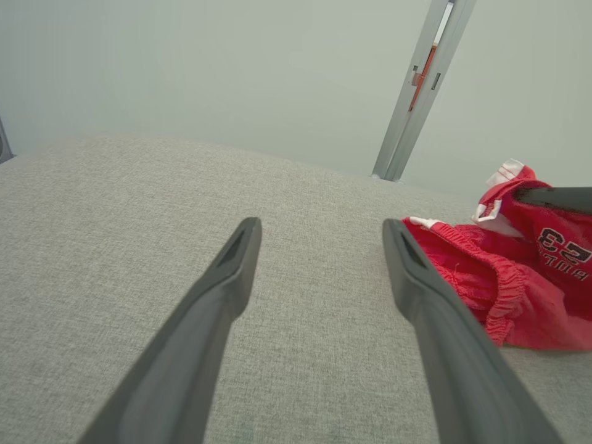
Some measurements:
Assess if pixel (208, 161) is at a larger distance from the camera than pixel (290, 346).

Yes

which one closer to camera, pixel (272, 74) or pixel (357, 381)?

pixel (357, 381)

Depth to pixel (52, 324), please. (Unit: cm) A rough figure will do. Digits only.

19

Length of the straight line joining pixel (52, 324) and pixel (290, 346), in cm? A rough figure will do. Digits only.

15

Is pixel (355, 402) less than 9.3cm from the camera?

No

